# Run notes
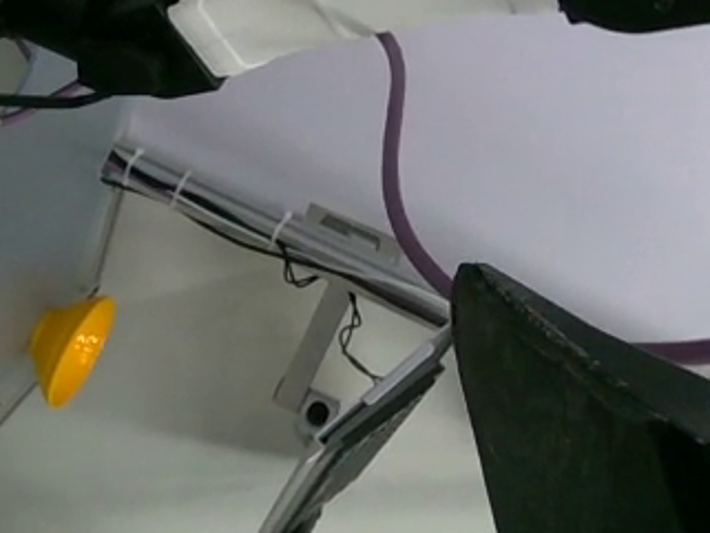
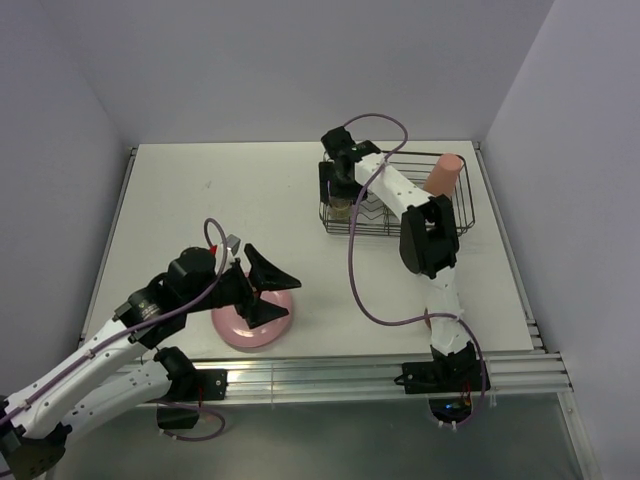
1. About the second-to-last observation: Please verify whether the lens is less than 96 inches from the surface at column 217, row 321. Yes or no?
Yes
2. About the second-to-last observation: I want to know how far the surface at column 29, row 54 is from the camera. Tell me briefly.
About 22.3 inches.
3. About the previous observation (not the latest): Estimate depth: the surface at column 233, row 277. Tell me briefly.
41.3 inches, roughly.
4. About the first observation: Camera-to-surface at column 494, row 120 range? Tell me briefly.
Somewhere near 31.2 inches.
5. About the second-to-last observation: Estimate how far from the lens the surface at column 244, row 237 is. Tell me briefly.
Looks like 33.6 inches.
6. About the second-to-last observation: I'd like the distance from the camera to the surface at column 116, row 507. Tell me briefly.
Maybe 51.3 inches.
